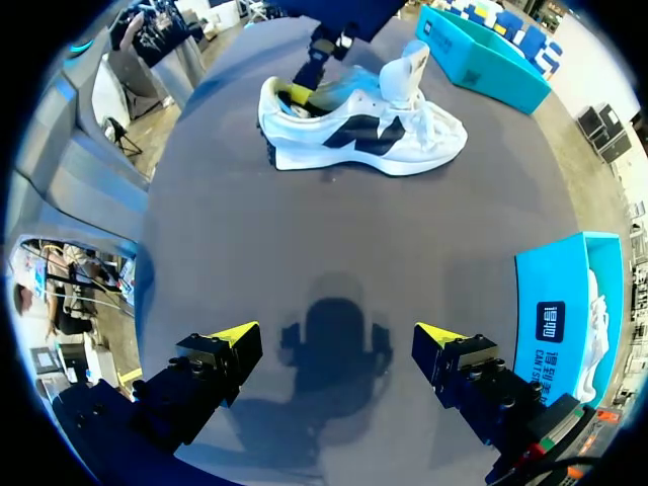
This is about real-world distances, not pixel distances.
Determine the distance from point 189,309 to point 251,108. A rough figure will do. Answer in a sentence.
A string stretched from point 189,309 to point 251,108 would measure 356 mm.
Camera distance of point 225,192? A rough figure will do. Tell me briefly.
The distance between the lens and point 225,192 is 274 mm.
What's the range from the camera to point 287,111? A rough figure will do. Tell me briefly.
Point 287,111 sits 201 mm from the camera.
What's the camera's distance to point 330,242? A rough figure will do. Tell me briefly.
Point 330,242 has a depth from the camera of 259 mm.
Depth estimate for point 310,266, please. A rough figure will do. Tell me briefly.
Point 310,266 has a depth from the camera of 253 mm.
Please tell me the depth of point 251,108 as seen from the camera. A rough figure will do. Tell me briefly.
The range from the camera to point 251,108 is 310 mm.
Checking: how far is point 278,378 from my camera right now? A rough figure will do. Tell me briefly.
The distance between the lens and point 278,378 is 224 mm.
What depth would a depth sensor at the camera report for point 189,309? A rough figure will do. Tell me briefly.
The distance between the lens and point 189,309 is 239 mm.
